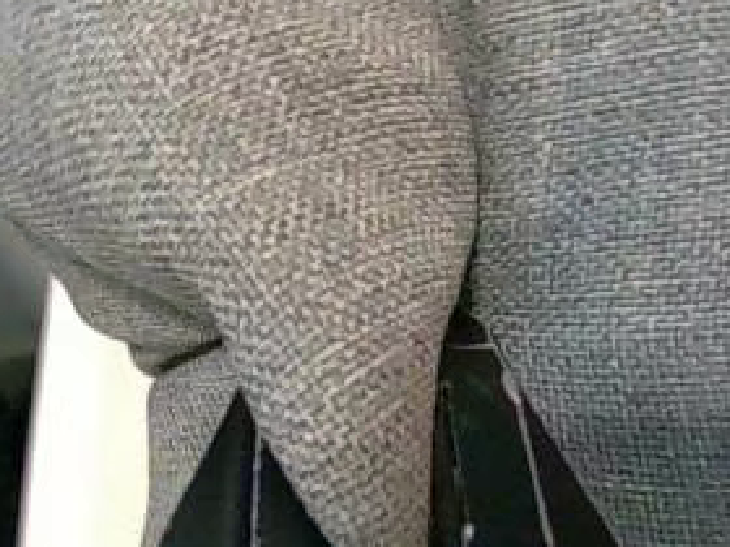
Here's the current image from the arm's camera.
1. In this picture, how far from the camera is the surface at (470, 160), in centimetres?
9.7
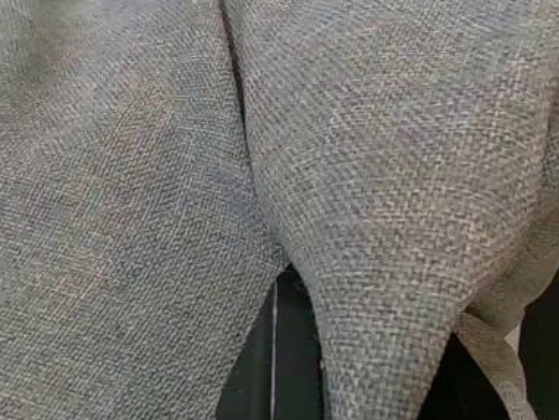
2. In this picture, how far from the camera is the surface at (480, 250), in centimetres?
7.0
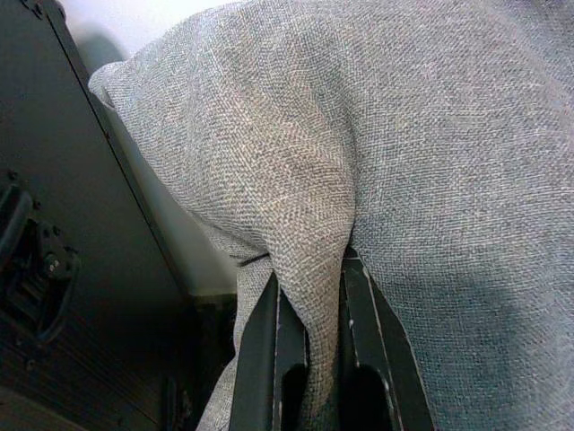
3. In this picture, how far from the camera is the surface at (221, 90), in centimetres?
10.0
